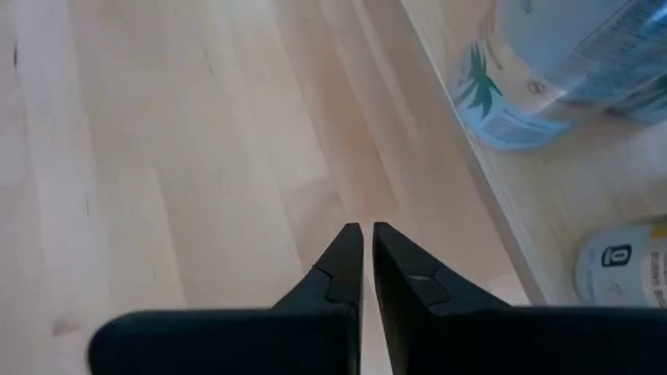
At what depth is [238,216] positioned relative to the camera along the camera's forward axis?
28.1 cm

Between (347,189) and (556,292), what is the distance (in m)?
0.181

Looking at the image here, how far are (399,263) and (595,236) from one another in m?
0.103

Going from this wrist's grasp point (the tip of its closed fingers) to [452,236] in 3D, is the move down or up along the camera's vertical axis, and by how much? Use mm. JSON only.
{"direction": "down", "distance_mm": 23}

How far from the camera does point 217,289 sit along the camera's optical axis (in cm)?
26.4

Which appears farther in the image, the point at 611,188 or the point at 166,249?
the point at 166,249

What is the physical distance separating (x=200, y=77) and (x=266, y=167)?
10.9 cm

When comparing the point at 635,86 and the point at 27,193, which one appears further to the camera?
the point at 27,193

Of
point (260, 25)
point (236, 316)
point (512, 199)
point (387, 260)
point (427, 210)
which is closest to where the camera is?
point (236, 316)

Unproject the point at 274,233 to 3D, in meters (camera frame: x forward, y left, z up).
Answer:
(0.279, 0.048, -0.037)

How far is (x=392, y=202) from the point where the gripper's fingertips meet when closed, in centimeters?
19.0

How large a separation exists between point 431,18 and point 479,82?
0.062 m

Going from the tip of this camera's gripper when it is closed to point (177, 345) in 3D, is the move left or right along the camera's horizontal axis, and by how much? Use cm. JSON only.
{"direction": "left", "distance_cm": 2.7}

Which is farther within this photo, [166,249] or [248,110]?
[248,110]

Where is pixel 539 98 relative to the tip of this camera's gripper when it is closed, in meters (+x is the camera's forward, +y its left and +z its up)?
(0.005, -0.059, 0.049)

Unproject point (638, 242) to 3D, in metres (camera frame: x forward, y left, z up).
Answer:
(0.109, -0.099, -0.018)

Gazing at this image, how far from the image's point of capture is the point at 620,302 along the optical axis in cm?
11.1

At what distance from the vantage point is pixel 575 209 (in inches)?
5.77

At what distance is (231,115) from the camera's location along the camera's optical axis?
1.005ft

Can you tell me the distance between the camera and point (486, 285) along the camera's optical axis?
0.280 metres

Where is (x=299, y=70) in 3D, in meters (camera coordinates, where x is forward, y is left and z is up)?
(0.325, 0.032, 0.113)

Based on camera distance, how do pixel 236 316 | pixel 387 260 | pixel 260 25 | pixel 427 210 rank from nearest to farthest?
pixel 236 316, pixel 387 260, pixel 427 210, pixel 260 25

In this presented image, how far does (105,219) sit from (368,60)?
10.70 inches

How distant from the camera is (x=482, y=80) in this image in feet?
0.422

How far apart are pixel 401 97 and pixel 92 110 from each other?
28.0 centimetres

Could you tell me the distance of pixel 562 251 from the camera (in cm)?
14.1

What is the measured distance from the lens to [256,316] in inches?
1.42
